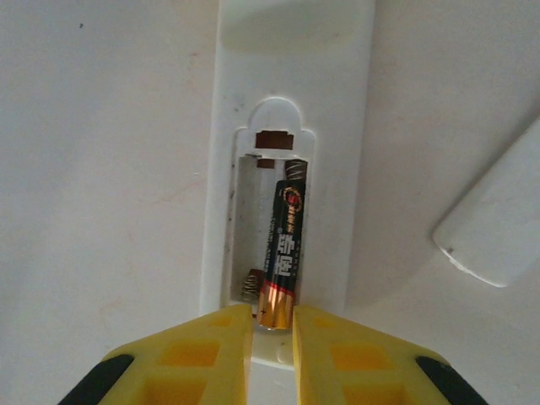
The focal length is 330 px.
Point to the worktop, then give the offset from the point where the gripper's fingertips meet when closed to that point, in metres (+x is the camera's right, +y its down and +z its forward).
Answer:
(101, 169), offset (-0.074, -0.048, 0.049)

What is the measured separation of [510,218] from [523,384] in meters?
0.051

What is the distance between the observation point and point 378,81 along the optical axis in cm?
10.5

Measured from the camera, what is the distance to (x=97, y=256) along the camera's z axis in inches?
5.82

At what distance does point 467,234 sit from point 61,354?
0.184 meters

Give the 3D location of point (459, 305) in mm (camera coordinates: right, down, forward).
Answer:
(59, 32, 102)

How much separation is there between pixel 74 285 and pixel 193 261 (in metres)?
0.067

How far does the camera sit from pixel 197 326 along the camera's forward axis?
3.01 inches

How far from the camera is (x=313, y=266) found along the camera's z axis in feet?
0.319

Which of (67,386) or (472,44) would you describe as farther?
(67,386)

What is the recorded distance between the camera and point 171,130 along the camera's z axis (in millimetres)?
130

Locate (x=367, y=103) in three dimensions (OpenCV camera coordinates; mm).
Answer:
(32, -32, 106)

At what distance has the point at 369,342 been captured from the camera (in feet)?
0.230

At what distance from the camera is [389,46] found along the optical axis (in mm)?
103

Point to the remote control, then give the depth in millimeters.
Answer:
(286,101), 97 millimeters

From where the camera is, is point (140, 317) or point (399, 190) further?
point (140, 317)

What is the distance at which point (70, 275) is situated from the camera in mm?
154

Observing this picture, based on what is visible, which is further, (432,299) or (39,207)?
(39,207)
